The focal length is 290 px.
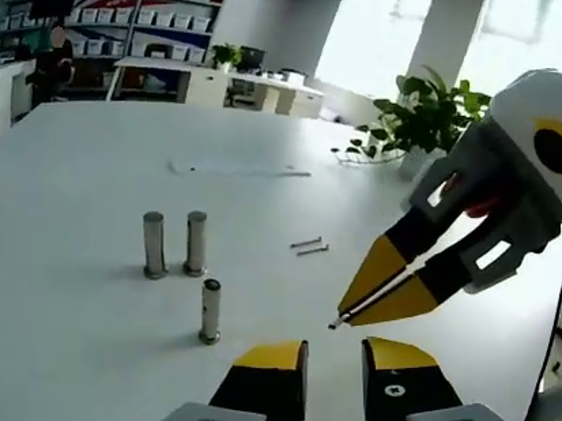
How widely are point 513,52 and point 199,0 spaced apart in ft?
15.220

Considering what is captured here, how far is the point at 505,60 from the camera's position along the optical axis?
174.2cm

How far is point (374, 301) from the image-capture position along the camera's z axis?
0.449ft

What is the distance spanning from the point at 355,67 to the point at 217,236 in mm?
3844

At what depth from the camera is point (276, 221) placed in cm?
41.7

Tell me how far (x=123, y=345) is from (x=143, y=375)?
0.105 ft

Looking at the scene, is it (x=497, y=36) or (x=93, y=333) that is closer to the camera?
(x=93, y=333)

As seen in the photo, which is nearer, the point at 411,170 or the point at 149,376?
the point at 149,376

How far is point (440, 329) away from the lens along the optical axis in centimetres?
28.1

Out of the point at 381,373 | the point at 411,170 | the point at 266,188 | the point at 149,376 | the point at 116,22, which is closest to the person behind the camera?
the point at 381,373

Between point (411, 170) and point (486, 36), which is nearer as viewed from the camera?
point (411, 170)

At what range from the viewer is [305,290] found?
303 millimetres

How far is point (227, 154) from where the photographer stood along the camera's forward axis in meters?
0.609

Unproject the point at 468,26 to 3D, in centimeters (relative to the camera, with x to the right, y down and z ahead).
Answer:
(173.2, -183.0, 194.0)

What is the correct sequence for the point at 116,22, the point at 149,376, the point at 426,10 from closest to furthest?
the point at 149,376
the point at 426,10
the point at 116,22

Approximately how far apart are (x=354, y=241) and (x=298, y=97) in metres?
3.172

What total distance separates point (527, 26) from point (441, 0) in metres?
1.024

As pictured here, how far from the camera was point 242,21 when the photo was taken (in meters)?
4.493

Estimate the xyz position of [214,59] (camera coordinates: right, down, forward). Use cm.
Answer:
(-84.8, -176.8, 303.7)

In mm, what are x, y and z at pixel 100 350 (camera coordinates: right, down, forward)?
(-149, 107, 176)

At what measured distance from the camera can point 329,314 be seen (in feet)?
0.914

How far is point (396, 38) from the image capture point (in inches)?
112.76

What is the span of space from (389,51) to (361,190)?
3.233 metres
